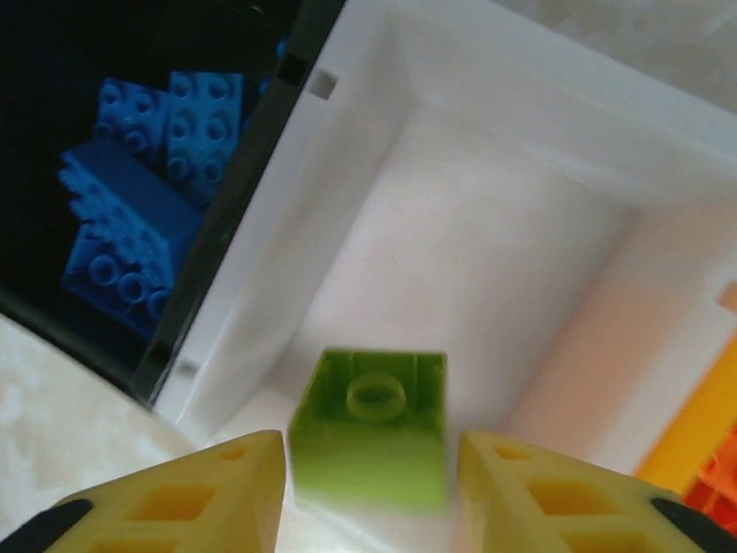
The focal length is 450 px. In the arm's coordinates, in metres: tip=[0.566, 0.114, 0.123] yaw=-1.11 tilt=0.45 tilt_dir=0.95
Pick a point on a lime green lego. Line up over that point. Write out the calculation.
Lime green lego: at (372, 403)
Where the gripper would land: (373, 449)
Offset right in the picture ~ -0.003 m
Offset up in the picture ~ 0.006 m
Picture right, in the arm's axes = (cos(yaw), sin(yaw)) = (cos(-1.11), sin(-1.11)) = (0.445, -0.896)
Picture up, in the arm's axes = (-sin(yaw), cos(yaw)) = (0.896, 0.445)
Move = offset right * picture right + offset up * picture up = -0.003 * (0.445, -0.896) + 0.006 * (0.896, 0.445) = (0.004, 0.005) m
Goal = tip + move = (0.566, 0.114) + (0.004, 0.005) = (0.570, 0.119) m
Length of the move = sqrt(0.004**2 + 0.005**2) = 0.006 m
Already lined up (within 0.02 m)? 0.006 < 0.02, so yes
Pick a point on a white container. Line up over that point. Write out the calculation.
White container: at (483, 243)
Where the gripper would land: (373, 449)
Offset right in the picture ~ 0.024 m
Offset up in the picture ~ 0.045 m
Picture right, in the arm's axes = (cos(yaw), sin(yaw)) = (cos(-1.11), sin(-1.11)) = (0.445, -0.896)
Picture up, in the arm's axes = (-sin(yaw), cos(yaw)) = (0.896, 0.445)
Move = offset right * picture right + offset up * picture up = 0.024 * (0.445, -0.896) + 0.045 * (0.896, 0.445) = (0.051, -0.001) m
Goal = tip + move = (0.566, 0.114) + (0.051, -0.001) = (0.617, 0.113) m
Length of the move = sqrt(0.051**2 + (-0.001)**2) = 0.051 m
Already lined up (within 0.02 m)? 0.051 >= 0.02, so no
